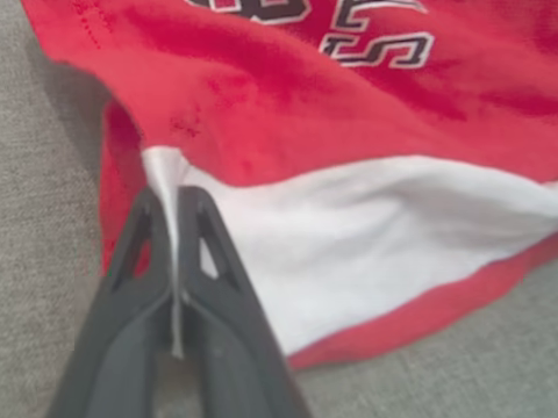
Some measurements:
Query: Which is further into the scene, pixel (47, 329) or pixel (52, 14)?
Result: Pixel (52, 14), I'd say.
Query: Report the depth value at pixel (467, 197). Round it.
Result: That's 13 centimeters.
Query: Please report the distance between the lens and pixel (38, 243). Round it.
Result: Its depth is about 13 centimeters.
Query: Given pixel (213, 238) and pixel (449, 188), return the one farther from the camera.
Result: The more distant is pixel (449, 188).
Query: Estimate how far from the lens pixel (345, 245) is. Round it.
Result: Close to 13 centimeters.
